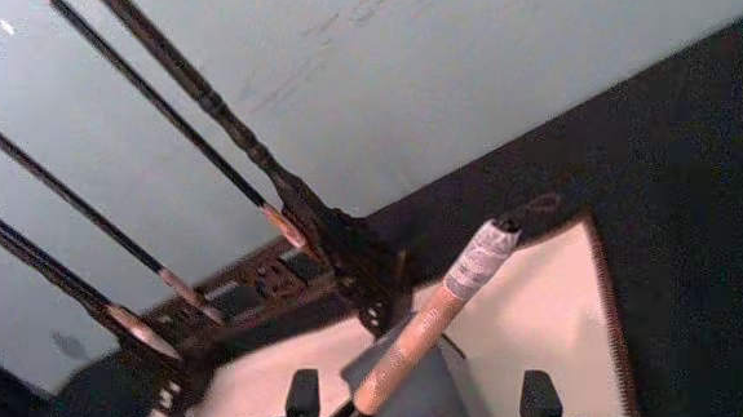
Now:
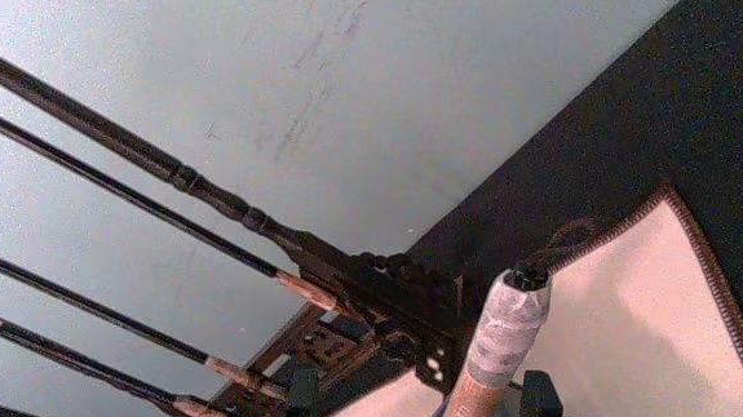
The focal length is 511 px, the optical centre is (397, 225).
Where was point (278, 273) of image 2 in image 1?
[265, 204]
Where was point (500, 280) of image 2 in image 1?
[488, 224]
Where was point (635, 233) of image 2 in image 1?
[552, 245]
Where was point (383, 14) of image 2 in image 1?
[394, 16]
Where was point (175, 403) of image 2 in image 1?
[110, 309]
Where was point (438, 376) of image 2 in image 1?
[374, 322]
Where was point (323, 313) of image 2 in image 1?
[288, 250]
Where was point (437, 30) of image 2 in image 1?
[434, 43]
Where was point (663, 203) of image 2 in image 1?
[580, 225]
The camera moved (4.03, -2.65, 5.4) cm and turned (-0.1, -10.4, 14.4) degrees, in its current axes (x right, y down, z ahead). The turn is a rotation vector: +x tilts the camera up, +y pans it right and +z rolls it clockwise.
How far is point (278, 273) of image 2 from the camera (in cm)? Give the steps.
Same point in image 1: (265, 204)
Lens distortion: small
Corrected for the turn = (265, 204) rotated by (0.1, 10.4, -14.4) degrees = (358, 225)
Shift in x = 358 - 278 = 80 px
Pixels from centre = 358 - 397 = -39 px
Depth = (focal length * move right - pixels from centre * move ahead) / shift = (511 * 4.03 - (-39) * 5.4) / 80 = (2059.33 - (-210.6)) / 80 = 2269.93 / 80 = 28.4 cm
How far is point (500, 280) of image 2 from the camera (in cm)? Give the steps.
Same point in image 1: (488, 224)
Lens distortion: small
Corrected for the turn = (488, 224) rotated by (0.1, 10.4, -14.4) degrees = (584, 187)
Shift in y = 187 - 280 = -93 px
Pixels from centre = 187 - 225 = -38 px
Depth = (focal length * move down - pixels from centre * move ahead) / shift = (511 * (-2.65) - (-38) * 5.4) / (-93) = (-1354.15 - (-205.2)) / (-93) = -1148.95 / (-93) = 12.4 cm
